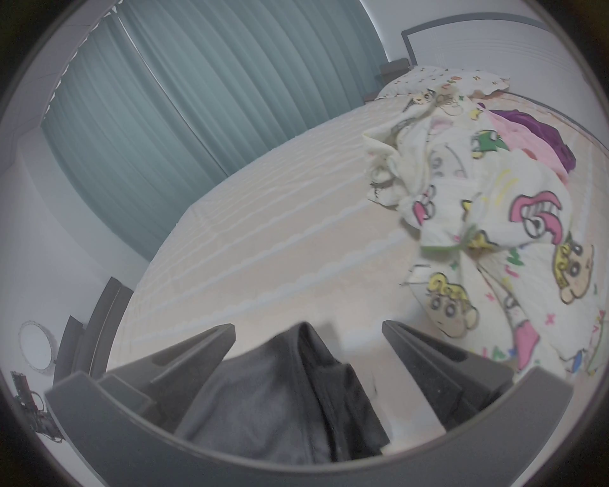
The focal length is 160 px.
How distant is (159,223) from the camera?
4.681 feet

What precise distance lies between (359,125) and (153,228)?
213.4cm

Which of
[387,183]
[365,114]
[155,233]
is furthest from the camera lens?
[155,233]

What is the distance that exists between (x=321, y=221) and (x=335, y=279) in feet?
0.33

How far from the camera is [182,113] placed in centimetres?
86.3

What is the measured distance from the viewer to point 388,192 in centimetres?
18.8

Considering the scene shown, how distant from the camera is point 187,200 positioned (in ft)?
4.42

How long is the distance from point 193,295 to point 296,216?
0.794ft

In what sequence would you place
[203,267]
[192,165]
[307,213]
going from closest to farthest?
[307,213], [203,267], [192,165]

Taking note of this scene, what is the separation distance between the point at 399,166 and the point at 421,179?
3.6cm

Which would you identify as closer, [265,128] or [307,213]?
[307,213]

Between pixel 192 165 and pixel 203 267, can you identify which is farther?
pixel 192 165

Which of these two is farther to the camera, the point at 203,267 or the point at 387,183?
the point at 203,267

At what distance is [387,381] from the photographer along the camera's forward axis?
8.9 centimetres

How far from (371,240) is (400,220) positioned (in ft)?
0.14

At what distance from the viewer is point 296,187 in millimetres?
356

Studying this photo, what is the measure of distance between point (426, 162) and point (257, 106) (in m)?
1.38

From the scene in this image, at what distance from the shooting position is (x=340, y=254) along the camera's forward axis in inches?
7.25

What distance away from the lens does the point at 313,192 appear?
0.31 metres

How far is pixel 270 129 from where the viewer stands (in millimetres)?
1117

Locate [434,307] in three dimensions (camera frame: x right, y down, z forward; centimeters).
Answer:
(9.1, 4.4, 9.2)

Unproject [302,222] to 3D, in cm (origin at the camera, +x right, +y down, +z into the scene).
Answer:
(-0.3, -3.5, 25.8)

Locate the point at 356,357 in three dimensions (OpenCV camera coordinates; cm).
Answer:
(4.1, 8.9, 11.0)
